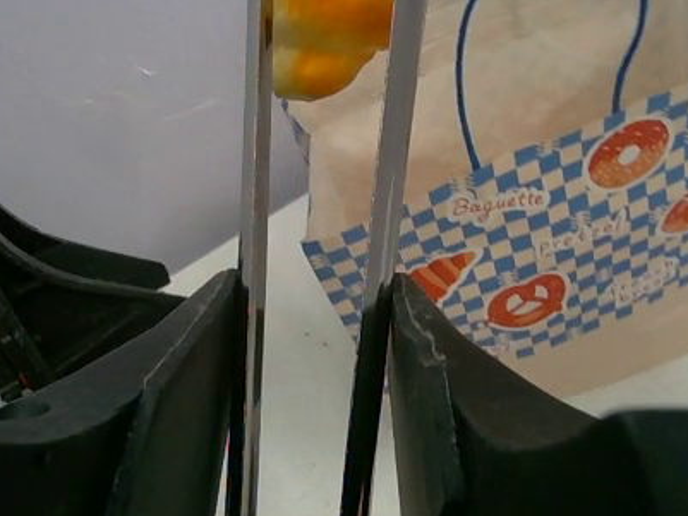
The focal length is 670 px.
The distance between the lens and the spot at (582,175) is 347 mm.
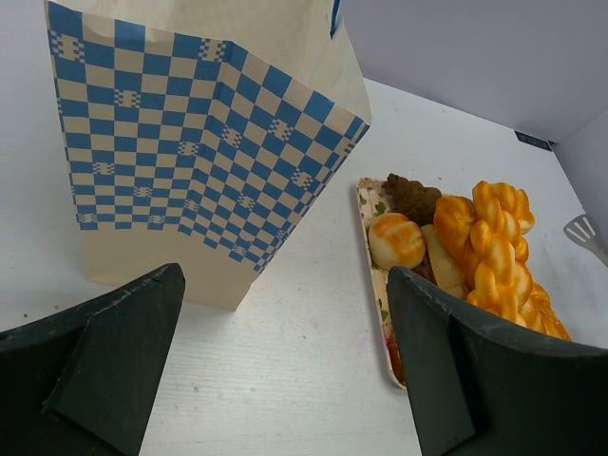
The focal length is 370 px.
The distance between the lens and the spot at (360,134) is 184 mm.
